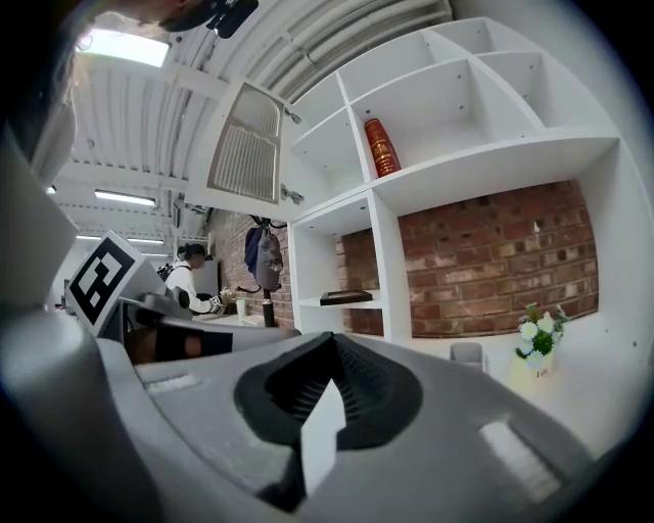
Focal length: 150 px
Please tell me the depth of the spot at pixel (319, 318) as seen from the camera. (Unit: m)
About 0.526 metres from the camera.
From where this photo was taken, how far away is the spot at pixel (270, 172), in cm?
46.9 centimetres or so.
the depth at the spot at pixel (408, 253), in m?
Depth: 0.562 metres.
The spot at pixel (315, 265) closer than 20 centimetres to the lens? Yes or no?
No
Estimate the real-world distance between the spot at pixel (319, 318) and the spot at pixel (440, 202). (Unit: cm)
Best guess: 56.2 centimetres.
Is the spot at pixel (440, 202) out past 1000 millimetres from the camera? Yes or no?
No
